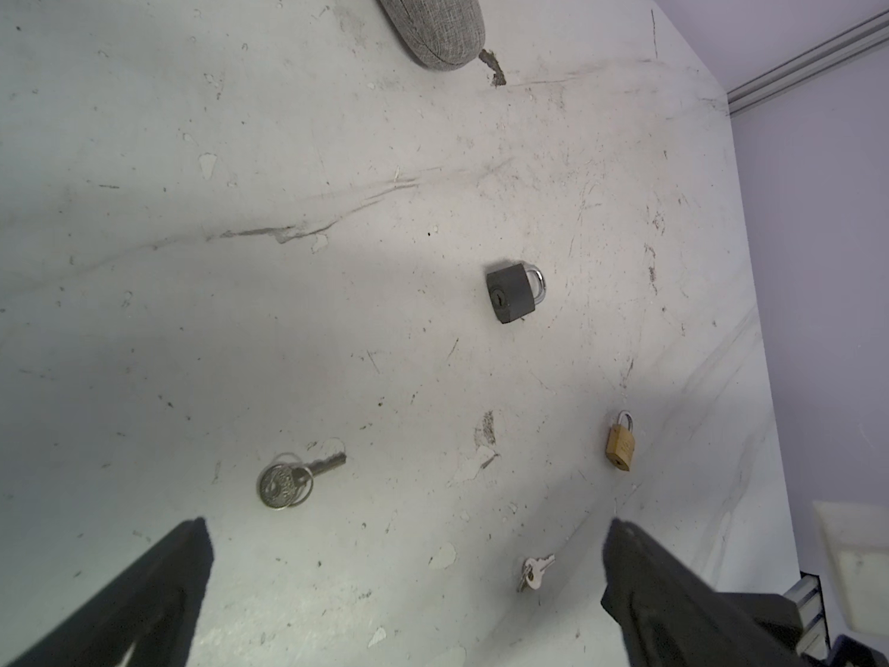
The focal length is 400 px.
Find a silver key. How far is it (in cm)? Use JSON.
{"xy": [285, 480], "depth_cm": 17.0}
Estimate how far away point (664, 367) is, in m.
0.39
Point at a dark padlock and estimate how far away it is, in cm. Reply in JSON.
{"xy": [515, 301], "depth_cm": 25.5}
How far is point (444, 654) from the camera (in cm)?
20.2
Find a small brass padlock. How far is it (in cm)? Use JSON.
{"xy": [622, 443], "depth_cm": 31.0}
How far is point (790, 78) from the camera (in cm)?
65.5
